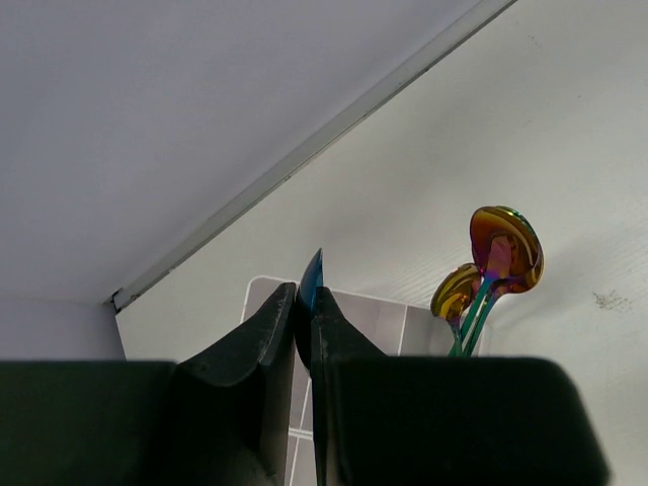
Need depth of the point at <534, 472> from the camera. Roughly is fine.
~3 centimetres
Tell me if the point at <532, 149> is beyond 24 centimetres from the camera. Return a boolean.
True
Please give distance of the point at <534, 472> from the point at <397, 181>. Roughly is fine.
~36 centimetres
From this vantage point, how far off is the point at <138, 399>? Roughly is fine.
~3 centimetres
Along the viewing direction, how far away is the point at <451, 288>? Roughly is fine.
~23 centimetres
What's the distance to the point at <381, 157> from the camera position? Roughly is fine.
~39 centimetres
